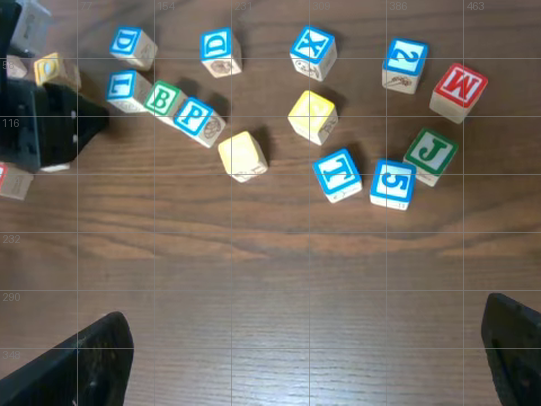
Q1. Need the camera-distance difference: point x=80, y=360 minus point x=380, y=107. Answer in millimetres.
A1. -239 millimetres

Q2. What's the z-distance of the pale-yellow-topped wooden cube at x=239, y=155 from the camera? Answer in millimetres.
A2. 313 millimetres

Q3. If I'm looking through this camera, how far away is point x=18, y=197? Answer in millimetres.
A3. 403 millimetres

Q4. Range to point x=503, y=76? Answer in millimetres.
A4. 293 millimetres

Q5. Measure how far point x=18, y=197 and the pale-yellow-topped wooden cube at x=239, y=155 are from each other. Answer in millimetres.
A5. 259 millimetres

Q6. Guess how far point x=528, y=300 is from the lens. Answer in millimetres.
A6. 256 millimetres

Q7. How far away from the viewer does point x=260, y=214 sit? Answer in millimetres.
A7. 328 millimetres

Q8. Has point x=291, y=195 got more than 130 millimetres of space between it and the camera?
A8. yes

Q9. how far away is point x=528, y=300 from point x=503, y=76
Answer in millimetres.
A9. 183 millimetres

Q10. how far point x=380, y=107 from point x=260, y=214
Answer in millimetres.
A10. 142 millimetres

